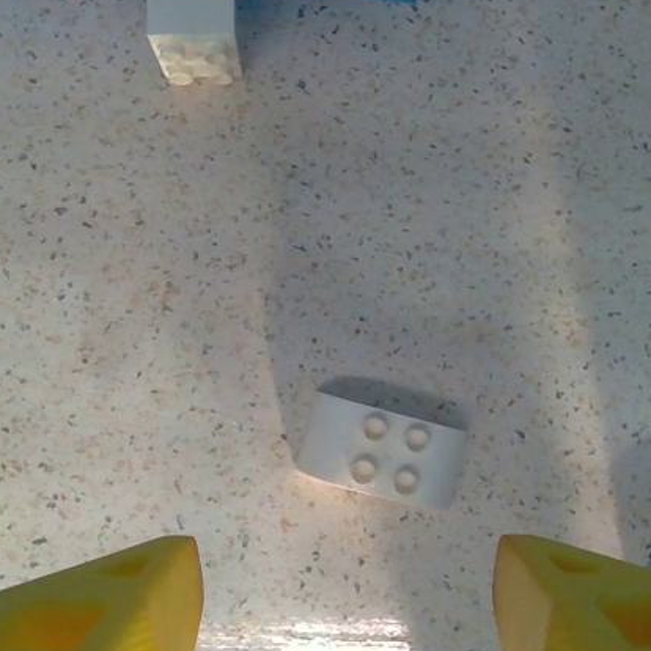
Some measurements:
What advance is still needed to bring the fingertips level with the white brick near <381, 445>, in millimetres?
118 millimetres more.

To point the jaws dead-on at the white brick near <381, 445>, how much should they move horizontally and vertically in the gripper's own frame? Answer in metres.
Move the gripper 0.014 metres right and 0.063 metres down.

